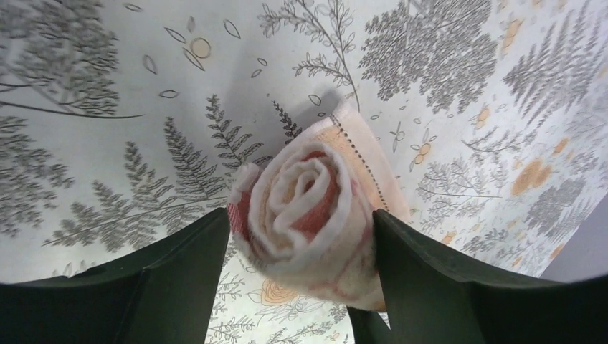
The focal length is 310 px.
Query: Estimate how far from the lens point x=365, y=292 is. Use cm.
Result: 14.0
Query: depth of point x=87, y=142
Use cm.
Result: 11.3
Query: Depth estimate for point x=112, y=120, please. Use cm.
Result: 11.4
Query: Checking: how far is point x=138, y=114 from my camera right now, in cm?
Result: 11.7
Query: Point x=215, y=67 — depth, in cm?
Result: 12.3
